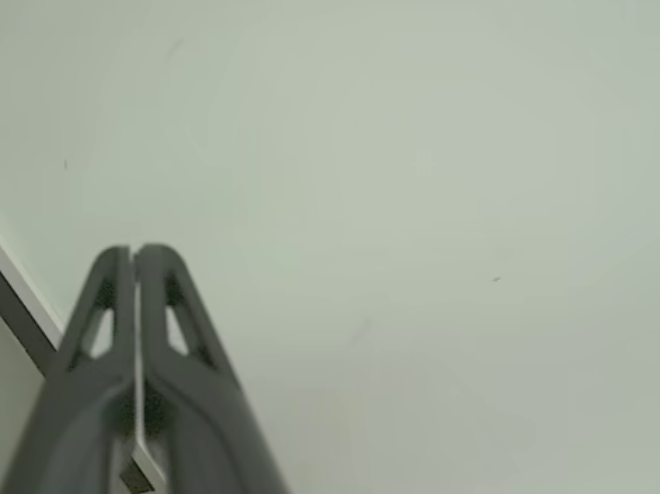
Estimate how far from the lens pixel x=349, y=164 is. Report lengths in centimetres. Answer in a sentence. The distance from the camera to pixel x=349, y=164 is 75.4 centimetres.
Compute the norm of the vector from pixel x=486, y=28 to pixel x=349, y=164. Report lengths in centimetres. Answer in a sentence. Between pixel x=486, y=28 and pixel x=349, y=164, the distance is 18.1 centimetres.
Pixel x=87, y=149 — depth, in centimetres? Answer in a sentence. Pixel x=87, y=149 has a depth from the camera of 70.2 centimetres.
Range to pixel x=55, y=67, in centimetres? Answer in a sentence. Looking through the camera, pixel x=55, y=67 is about 64.5 centimetres away.
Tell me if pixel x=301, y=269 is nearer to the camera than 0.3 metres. No
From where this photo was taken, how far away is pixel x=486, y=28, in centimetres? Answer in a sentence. The camera is separated from pixel x=486, y=28 by 69.1 centimetres.
